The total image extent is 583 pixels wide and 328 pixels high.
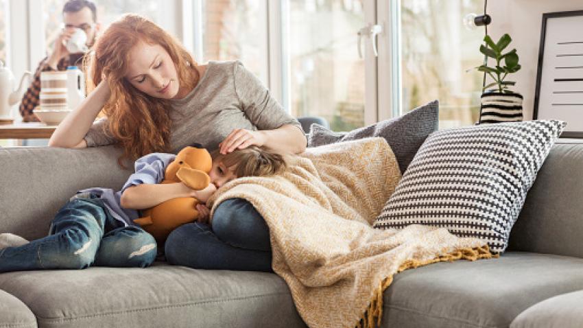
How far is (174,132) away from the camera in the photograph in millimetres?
2600

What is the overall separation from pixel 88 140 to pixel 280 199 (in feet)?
2.67

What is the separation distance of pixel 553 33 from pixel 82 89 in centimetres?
202

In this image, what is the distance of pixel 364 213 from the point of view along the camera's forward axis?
2.40 meters

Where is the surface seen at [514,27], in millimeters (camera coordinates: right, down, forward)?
(884, -541, 3197)

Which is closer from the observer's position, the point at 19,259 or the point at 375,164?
the point at 19,259

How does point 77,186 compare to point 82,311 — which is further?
point 77,186

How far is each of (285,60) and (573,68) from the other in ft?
7.98

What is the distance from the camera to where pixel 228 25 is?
5.62 meters

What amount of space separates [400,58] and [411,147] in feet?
4.78

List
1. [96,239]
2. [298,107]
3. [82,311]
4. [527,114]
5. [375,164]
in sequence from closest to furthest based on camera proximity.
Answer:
[82,311] → [96,239] → [375,164] → [527,114] → [298,107]

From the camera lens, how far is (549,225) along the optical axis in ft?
7.14

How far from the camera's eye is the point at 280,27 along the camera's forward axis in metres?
5.14

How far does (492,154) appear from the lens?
7.21 feet

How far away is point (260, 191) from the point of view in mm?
2119

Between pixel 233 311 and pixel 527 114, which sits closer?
pixel 233 311

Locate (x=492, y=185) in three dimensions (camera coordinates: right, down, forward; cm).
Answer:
(53, 6, 213)

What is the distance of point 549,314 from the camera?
1.45 metres

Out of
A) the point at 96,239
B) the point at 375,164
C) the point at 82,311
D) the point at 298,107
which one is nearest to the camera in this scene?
the point at 82,311

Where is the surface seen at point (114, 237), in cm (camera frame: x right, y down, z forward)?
(-46, 19, 210)

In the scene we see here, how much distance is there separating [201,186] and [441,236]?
0.67 metres

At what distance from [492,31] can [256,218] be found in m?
1.70

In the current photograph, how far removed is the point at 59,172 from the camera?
2443mm
